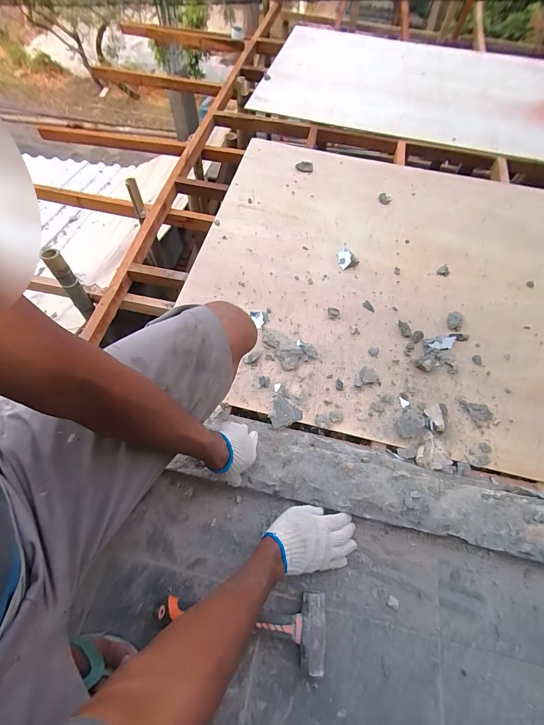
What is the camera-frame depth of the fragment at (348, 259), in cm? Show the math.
Edges: (339, 250), (353, 267)
Actual size across the line of sight ~ 7.7 cm
Apparent size = sqrt((353 - 339)**2 + (267 - 250)**2) = 22 px
Focal length ~ 310 px
Distance = focal length * actual size / apparent size = 310 * 7.7 / 22 = 108.5 cm
